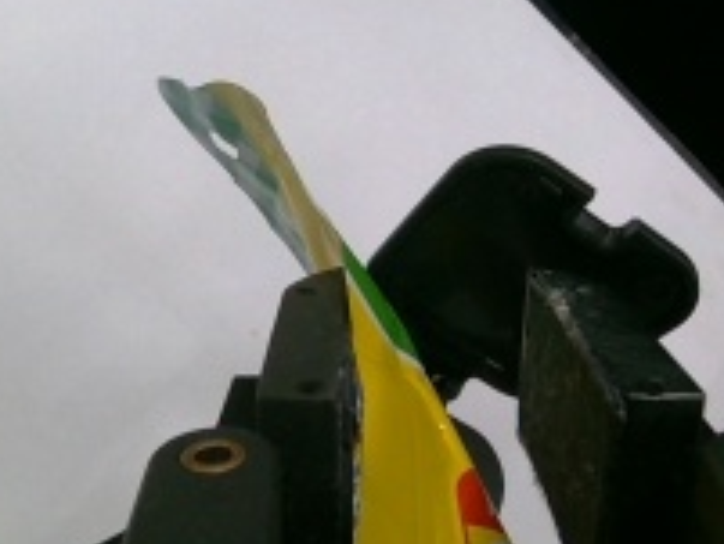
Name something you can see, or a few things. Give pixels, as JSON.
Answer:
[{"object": "bag", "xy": [412, 502]}]

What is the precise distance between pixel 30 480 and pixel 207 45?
20.7 centimetres

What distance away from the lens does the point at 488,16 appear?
0.457 metres

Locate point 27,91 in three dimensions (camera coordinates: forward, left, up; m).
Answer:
(0.314, 0.132, 0.071)

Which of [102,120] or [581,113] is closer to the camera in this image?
[102,120]

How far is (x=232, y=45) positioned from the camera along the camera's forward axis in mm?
368

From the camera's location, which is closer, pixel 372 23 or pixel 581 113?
pixel 372 23

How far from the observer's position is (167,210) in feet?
1.046

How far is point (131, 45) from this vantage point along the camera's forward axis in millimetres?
344

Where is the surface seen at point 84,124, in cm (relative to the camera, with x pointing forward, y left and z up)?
(31.9, 11.1, 5.9)

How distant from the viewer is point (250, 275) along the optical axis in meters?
0.322

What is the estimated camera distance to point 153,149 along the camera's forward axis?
328mm

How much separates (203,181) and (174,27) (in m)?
0.079

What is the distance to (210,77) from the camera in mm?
356

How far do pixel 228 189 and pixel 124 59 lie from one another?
0.235 feet

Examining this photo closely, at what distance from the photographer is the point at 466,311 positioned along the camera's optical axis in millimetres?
222

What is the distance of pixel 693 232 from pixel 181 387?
0.315m

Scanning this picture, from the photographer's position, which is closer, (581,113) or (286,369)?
(286,369)
